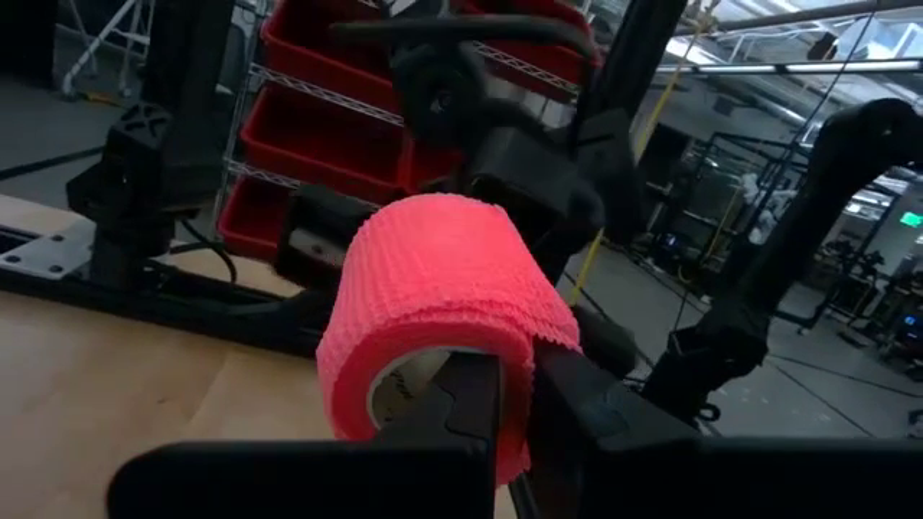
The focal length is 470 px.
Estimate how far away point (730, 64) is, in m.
4.61
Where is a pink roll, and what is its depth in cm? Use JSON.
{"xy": [447, 290], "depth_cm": 8.7}
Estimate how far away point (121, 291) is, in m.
0.40
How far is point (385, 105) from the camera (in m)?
1.60
